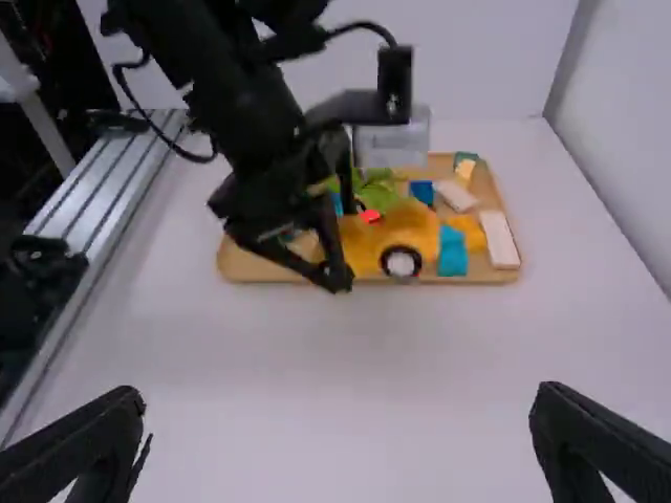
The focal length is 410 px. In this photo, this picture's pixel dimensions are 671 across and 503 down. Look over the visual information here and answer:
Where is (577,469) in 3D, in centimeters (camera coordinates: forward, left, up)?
(8.2, -4.8, -4.3)

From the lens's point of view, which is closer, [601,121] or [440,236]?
[440,236]

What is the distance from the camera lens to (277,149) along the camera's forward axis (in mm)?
241

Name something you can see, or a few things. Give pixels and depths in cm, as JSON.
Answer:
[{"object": "black-and-white wheel", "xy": [401, 263], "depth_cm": 48.9}]

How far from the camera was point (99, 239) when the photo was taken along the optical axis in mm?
516

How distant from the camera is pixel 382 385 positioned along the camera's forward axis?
15.93 inches

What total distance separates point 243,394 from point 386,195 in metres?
0.317

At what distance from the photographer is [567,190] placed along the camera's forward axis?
23.86 inches

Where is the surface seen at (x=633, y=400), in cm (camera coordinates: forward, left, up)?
(38.2, -27.9, -13.6)

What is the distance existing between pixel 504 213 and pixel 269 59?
0.420 meters

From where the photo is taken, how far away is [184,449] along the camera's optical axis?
1.215ft

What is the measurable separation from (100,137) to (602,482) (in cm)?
81.2

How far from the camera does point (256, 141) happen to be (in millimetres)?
237

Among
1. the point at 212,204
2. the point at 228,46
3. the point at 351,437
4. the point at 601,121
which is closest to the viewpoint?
the point at 228,46

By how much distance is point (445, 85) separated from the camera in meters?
0.723

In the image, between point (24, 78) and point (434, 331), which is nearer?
point (434, 331)

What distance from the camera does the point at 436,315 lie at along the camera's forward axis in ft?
1.507

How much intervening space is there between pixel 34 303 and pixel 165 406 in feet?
0.563
